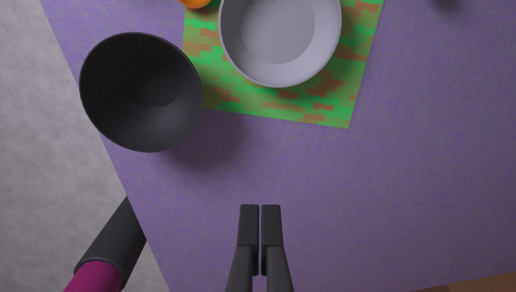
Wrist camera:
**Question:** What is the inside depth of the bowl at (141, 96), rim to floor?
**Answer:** 0.067 meters

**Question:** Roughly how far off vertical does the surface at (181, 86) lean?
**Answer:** 53 deg

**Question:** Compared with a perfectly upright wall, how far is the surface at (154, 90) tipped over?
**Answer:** 90 deg

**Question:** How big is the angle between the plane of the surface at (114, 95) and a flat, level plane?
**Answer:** 50 deg

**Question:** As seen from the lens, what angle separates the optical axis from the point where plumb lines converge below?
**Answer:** 22 deg

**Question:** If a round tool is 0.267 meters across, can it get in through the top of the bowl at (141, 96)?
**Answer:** no

